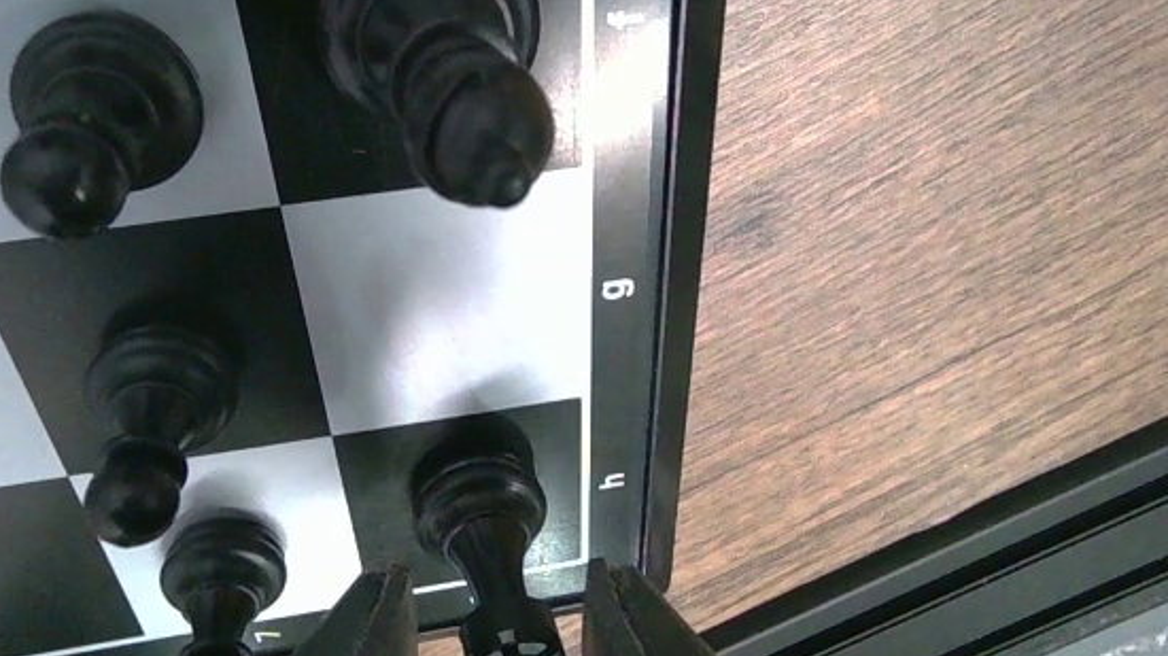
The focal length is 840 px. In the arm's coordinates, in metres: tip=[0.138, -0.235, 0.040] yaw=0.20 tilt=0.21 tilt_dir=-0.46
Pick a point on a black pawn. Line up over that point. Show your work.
Black pawn: pixel (109, 111)
Going straight down, the gripper lands at: (502, 613)
Error right in the image ≈ -0.030 m
Error up in the image ≈ 0.058 m
Image right, in the arm's axes = (cos(yaw), sin(yaw)) = (cos(0.20), sin(0.20)) = (0.980, 0.199)
Image up, in the arm's axes = (-sin(yaw), cos(yaw)) = (-0.199, 0.980)
Move = error right · image right + error up · image up = -0.030 · (0.980, 0.199) + 0.058 · (-0.199, 0.980) = (-0.041, 0.051) m
New position = tip + move = (0.138, -0.235) + (-0.041, 0.051) = (0.097, -0.184) m
Distance to move = √((-0.041)² + 0.051²) = 0.065 m
Lined up to begin with (within 0.02 m)? 0.065 ≥ 0.02, so no
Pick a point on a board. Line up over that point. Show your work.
Board: pixel (391, 308)
Going straight down, the gripper lands at: (502, 613)
Error right in the image ≈ -0.009 m
Error up in the image ≈ 0.030 m
Image right, in the arm's axes = (cos(yaw), sin(yaw)) = (cos(0.20), sin(0.20)) = (0.980, 0.199)
Image up, in the arm's axes = (-sin(yaw), cos(yaw)) = (-0.199, 0.980)
Move = error right · image right + error up · image up = -0.009 · (0.980, 0.199) + 0.030 · (-0.199, 0.980) = (-0.015, 0.028) m
New position = tip + move = (0.138, -0.235) + (-0.015, 0.028) = (0.123, -0.207) m
Distance to move = √((-0.015)² + 0.028²) = 0.032 m
Lined up to begin with (within 0.02 m)? 0.032 ≥ 0.02, so no
